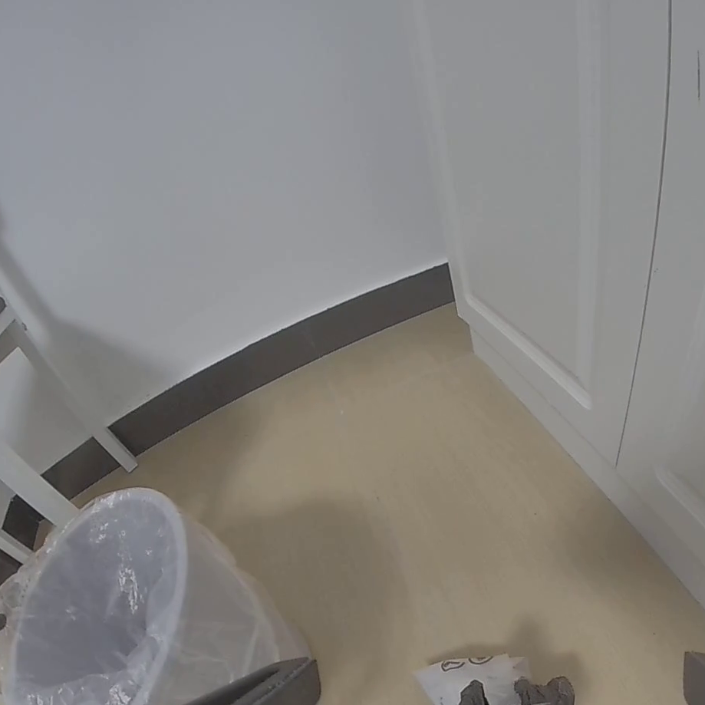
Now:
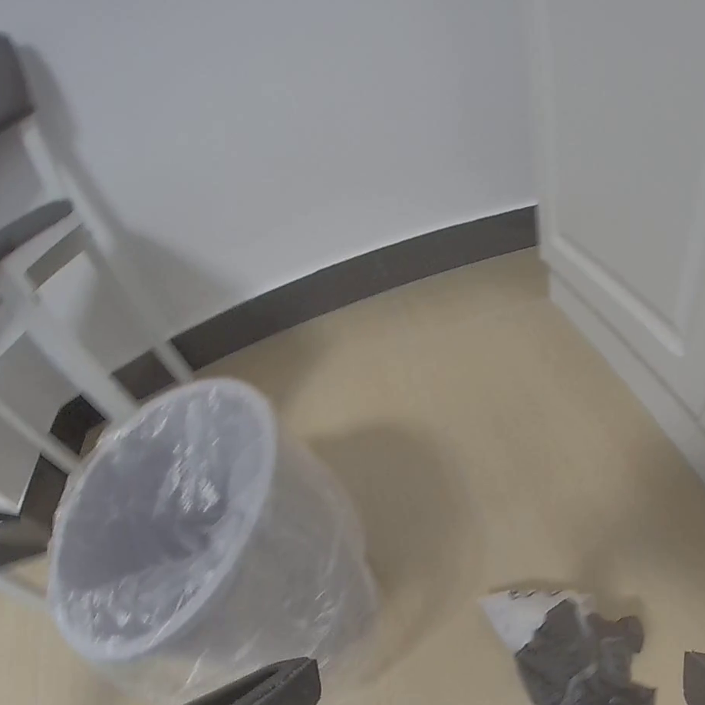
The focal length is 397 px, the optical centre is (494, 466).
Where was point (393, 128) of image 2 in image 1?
[306, 201]
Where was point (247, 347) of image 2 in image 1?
[187, 428]
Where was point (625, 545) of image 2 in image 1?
[558, 601]
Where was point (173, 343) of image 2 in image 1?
[112, 430]
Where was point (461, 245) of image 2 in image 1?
[386, 308]
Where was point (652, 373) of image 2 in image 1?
[570, 425]
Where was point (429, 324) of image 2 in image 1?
[358, 391]
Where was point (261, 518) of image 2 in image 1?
[177, 631]
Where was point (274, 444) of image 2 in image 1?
[185, 557]
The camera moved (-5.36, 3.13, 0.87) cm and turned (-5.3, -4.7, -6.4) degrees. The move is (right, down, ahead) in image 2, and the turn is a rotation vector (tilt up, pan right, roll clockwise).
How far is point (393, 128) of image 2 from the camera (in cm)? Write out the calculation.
Match in image 1: (306, 201)
Lens distortion: too large to triangulate
Depth ≈ 53.6 cm
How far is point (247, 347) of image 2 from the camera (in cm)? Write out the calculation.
Match in image 1: (187, 428)
Lens distortion: too large to triangulate
Depth ≈ 72.9 cm
